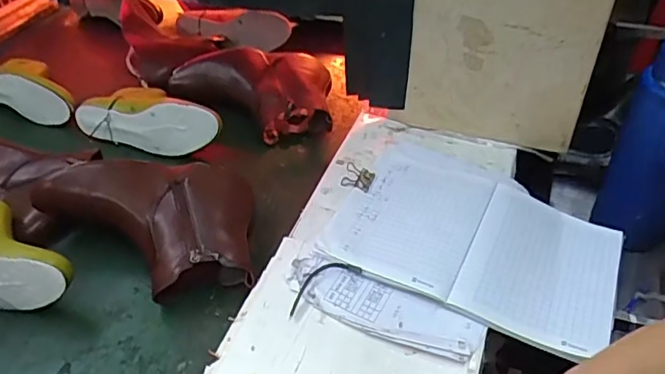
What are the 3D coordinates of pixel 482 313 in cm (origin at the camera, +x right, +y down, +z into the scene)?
(15.0, 12.6, 55.5)

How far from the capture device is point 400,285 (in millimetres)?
578

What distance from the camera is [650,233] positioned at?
0.763 meters

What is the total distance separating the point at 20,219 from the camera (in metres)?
0.706

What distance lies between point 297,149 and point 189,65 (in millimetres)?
239

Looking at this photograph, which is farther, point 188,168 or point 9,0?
point 9,0

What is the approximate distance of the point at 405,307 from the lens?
56.3 cm

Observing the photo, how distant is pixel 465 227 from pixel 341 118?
319 millimetres

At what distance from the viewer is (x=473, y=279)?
0.578 metres

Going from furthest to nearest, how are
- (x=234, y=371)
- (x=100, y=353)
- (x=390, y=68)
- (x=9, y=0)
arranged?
(x=9, y=0), (x=390, y=68), (x=100, y=353), (x=234, y=371)

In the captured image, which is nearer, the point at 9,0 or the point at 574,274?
the point at 574,274

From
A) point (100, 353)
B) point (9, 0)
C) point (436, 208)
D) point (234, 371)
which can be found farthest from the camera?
point (9, 0)

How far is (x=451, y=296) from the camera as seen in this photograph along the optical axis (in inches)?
22.21

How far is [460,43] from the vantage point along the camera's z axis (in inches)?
27.13

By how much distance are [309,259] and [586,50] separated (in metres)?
0.419

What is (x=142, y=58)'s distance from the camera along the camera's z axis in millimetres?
907

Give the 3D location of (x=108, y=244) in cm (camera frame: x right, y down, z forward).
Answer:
(-27.1, 6.9, 67.1)

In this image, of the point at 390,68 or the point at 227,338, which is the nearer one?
the point at 227,338

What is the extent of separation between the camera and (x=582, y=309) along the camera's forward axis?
0.571 meters

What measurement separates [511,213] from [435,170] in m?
0.116

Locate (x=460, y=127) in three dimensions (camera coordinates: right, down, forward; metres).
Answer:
(0.179, -0.083, 0.774)

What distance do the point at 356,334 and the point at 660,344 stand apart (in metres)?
0.267

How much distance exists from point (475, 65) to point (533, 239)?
0.766 ft
